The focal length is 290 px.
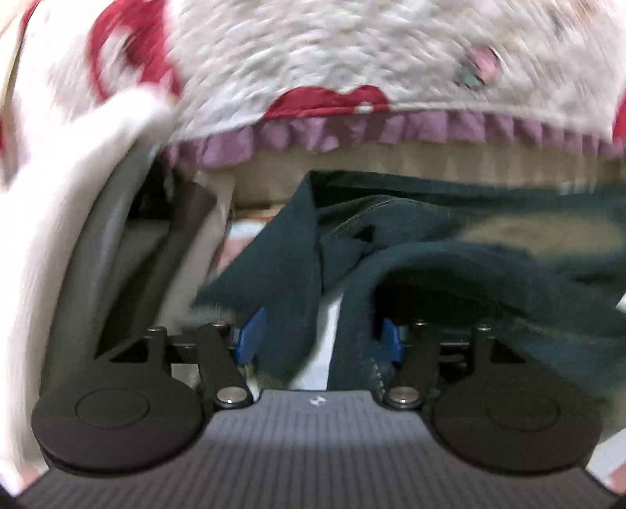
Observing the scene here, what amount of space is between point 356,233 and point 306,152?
0.152 metres

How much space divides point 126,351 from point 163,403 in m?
0.037

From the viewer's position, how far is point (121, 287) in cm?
19.0

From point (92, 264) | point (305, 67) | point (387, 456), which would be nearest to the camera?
point (387, 456)

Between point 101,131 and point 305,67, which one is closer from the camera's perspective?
point 101,131

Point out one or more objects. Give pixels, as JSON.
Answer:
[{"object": "jeans", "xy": [450, 266]}]

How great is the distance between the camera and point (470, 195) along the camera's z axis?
355mm

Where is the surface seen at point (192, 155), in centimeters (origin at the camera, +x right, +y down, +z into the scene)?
(-16.7, -12.0, 35.7)

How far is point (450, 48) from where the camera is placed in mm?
284

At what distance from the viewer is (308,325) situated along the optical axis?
9.67 inches

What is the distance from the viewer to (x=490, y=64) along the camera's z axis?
0.288 meters

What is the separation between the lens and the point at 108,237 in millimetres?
177

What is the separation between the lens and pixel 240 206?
464 millimetres

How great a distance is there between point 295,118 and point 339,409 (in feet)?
1.184

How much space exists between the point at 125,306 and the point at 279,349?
5.42 inches

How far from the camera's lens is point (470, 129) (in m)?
0.355

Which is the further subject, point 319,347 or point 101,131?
point 319,347

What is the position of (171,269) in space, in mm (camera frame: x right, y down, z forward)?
(-138, 25, 254)
